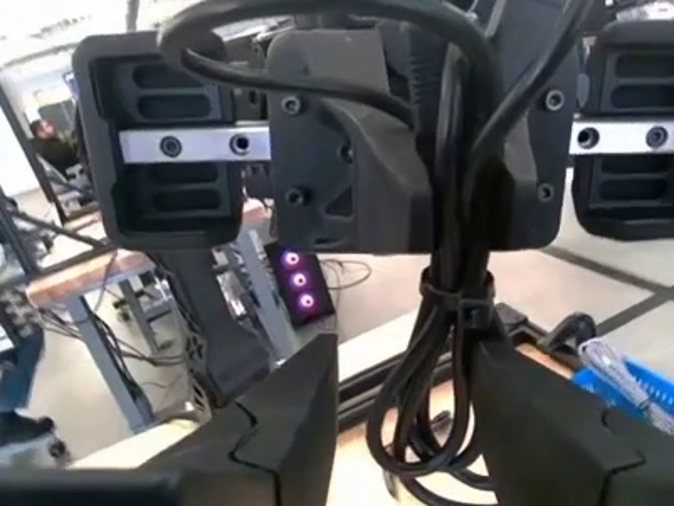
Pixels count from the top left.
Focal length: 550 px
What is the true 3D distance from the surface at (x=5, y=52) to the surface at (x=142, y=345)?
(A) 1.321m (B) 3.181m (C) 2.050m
C
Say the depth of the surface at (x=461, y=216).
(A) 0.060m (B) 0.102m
B
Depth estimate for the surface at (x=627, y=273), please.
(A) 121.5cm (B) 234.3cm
B
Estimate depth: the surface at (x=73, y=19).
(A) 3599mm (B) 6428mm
A
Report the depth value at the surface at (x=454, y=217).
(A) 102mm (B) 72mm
A
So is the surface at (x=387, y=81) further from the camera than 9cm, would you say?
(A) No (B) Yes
B
